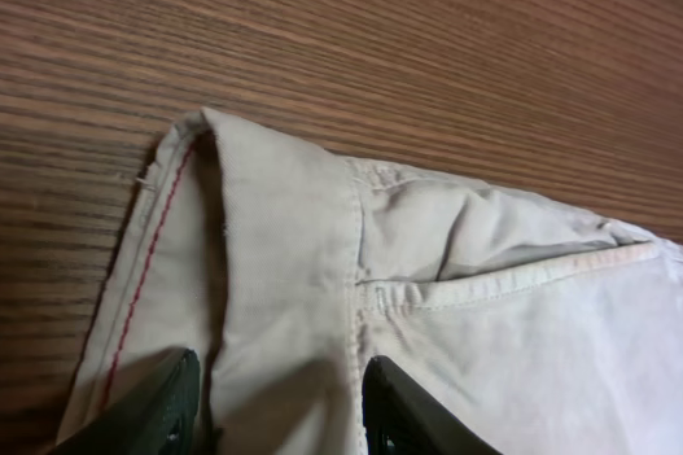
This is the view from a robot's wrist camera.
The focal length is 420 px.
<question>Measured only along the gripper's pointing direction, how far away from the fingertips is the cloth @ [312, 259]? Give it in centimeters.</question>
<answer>3.0</answer>
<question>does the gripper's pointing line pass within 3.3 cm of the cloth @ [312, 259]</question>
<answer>yes</answer>
